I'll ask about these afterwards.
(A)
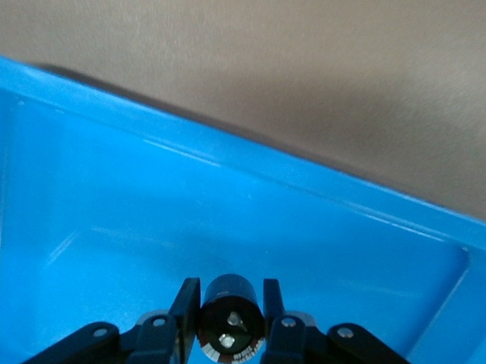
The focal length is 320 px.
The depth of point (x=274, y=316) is 0.12 m.
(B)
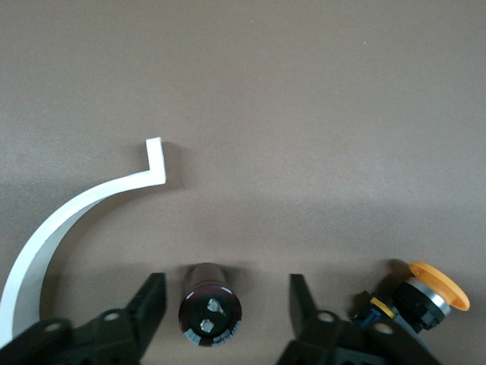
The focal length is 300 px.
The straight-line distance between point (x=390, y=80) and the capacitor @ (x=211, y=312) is 0.19 m.
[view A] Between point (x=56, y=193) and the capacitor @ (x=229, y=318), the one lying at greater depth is point (x=56, y=193).
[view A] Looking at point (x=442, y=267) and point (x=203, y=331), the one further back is point (x=442, y=267).
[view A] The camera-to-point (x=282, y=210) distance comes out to 0.19 m.
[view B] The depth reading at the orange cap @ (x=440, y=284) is 0.19 m.
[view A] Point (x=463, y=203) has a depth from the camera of 0.19 m.
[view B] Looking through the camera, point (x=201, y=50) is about 0.18 m away.
